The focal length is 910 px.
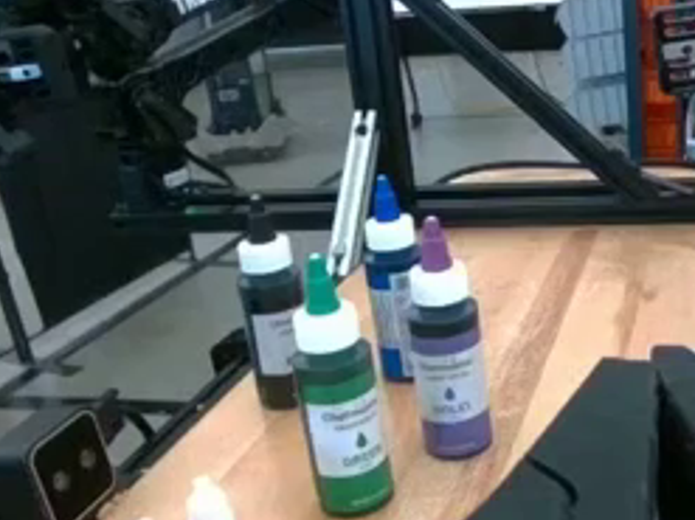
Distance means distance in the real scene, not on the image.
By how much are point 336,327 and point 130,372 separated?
249.9cm

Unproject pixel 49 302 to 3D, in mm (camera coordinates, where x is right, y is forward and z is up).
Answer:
(-920, 3227, -131)

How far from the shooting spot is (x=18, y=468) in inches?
16.90

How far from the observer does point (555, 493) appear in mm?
67

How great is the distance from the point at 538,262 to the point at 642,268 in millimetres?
82

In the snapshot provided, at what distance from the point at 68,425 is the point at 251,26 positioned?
0.448 meters

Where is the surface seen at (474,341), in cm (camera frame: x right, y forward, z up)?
(6.1, 43.1, -3.9)

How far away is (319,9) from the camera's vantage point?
825 millimetres

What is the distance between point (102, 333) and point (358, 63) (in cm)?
254.6

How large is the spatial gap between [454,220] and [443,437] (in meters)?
0.364

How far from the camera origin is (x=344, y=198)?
74.4 centimetres

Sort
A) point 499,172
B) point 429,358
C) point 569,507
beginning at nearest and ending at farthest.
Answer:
point 569,507 < point 429,358 < point 499,172

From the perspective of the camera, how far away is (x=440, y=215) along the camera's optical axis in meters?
0.790

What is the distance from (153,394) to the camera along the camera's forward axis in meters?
2.637

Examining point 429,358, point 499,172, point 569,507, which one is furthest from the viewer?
point 499,172

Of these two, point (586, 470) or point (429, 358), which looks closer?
point (586, 470)

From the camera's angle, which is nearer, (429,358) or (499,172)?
(429,358)

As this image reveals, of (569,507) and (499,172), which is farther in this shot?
(499,172)

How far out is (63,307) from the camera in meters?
3.272

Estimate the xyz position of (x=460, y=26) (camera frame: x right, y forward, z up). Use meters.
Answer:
(0.094, 0.750, 0.194)

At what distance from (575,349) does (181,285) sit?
9.961ft

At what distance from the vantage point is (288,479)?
0.461m

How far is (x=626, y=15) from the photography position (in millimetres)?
2489
